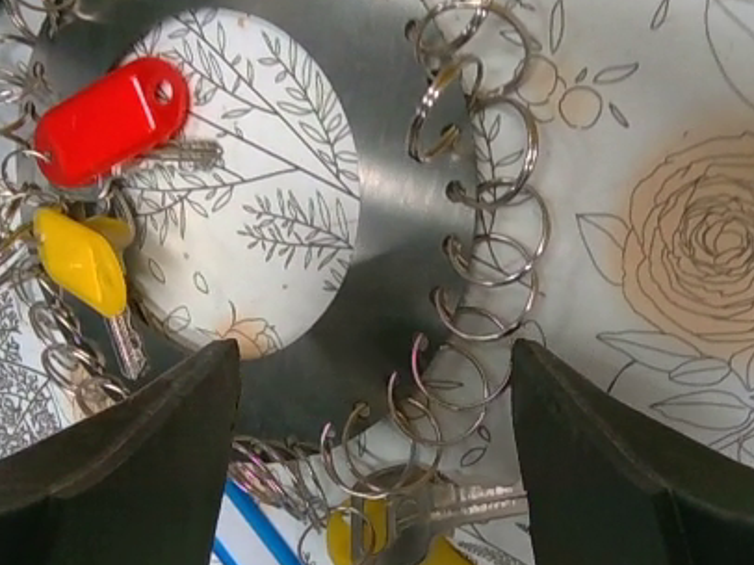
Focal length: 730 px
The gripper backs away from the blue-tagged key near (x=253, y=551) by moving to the right.
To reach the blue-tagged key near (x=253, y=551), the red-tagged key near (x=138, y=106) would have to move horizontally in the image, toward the right.
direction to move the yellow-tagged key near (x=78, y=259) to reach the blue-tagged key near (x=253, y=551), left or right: right
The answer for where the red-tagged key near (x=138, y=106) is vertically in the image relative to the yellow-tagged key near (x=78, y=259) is up.
